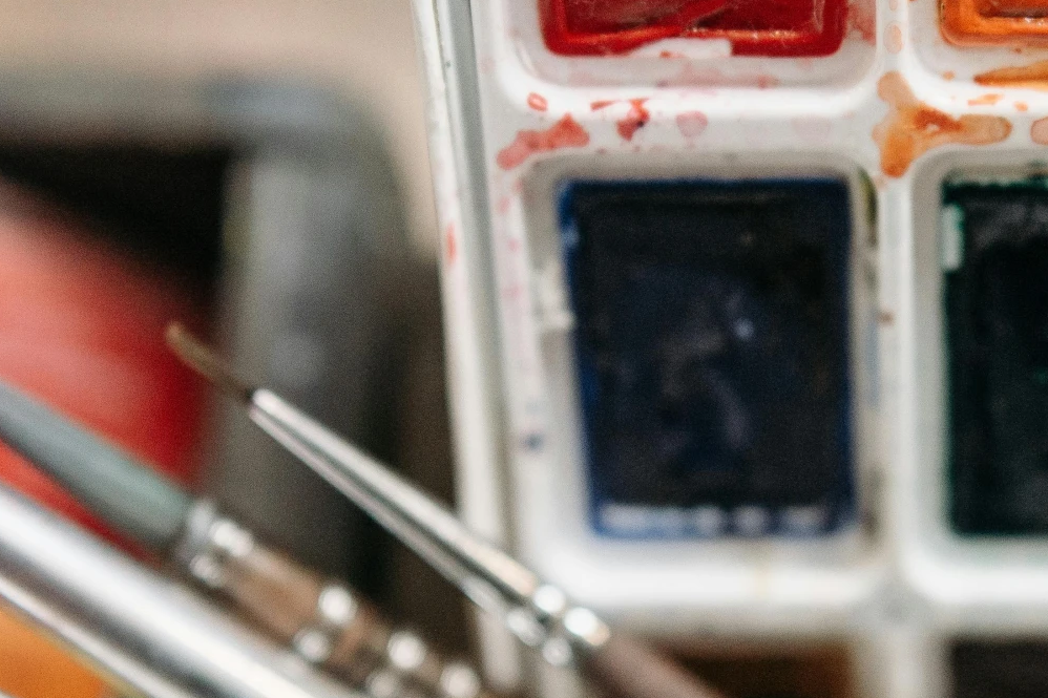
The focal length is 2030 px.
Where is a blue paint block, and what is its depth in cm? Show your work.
Location: (713, 355)
Opposite edges: (693, 182), (735, 534)
Apparent size = √((735 - 693)² + (534 - 182)²) = 354 px
Actual size ≈ 2.2 cm
Distance = focal length × actual size / apparent size = 2030 × 2.2 / 354 = 12.6 cm
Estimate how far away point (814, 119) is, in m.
0.116
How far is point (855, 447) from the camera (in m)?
0.128
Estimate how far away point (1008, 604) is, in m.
0.130
